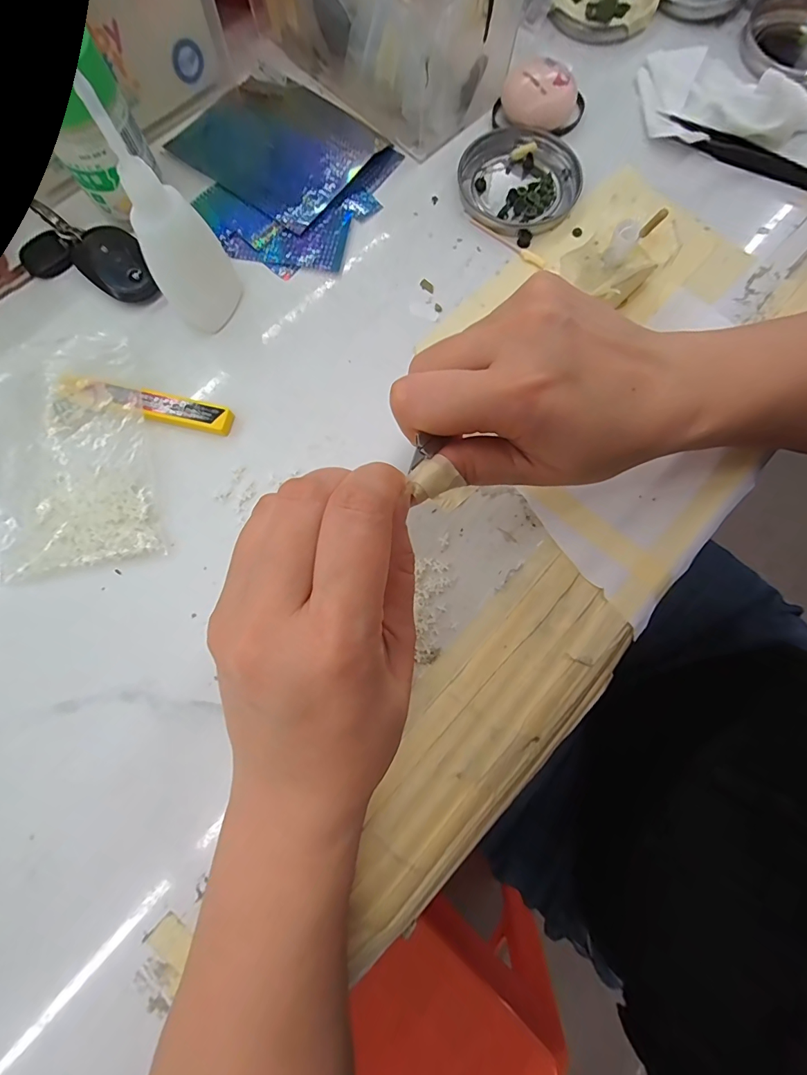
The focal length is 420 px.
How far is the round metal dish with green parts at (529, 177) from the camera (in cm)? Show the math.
Endpoints: (458, 181), (583, 182)
Physical size ~ 8.3 cm
Size in the image = sqrt((583 - 458)**2 + (182 - 181)**2) = 125 px
Depth = focal length * physical size / size in the image = 420 * 8.3 / 125 = 27.9 cm
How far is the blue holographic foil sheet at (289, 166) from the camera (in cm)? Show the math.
Endpoints: (164, 148), (387, 144)
Physical size ~ 15.2 cm
Size in the image = sqrt((387 - 164)**2 + (148 - 144)**2) = 223 px
Depth = focal length * physical size / size in the image = 420 * 15.2 / 223 = 28.6 cm
